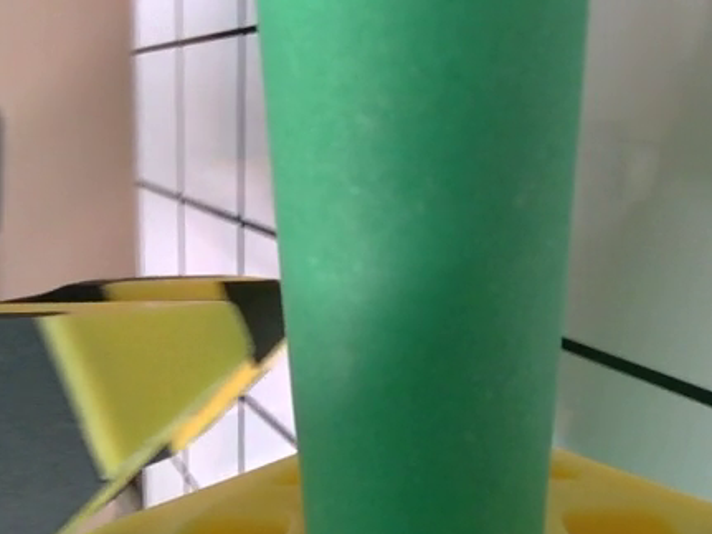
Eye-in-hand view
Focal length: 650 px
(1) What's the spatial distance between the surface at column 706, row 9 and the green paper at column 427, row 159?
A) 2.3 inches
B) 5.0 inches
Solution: B
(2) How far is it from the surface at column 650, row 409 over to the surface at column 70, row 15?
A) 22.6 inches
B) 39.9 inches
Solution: A
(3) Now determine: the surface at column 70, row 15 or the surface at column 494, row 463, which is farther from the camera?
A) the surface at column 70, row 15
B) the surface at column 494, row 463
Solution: A
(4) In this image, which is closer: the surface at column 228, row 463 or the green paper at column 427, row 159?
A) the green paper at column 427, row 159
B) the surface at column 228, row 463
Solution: A
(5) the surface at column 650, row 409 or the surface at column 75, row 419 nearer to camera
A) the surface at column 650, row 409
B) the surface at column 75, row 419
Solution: B
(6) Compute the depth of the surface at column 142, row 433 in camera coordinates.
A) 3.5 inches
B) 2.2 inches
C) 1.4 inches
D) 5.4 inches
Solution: D
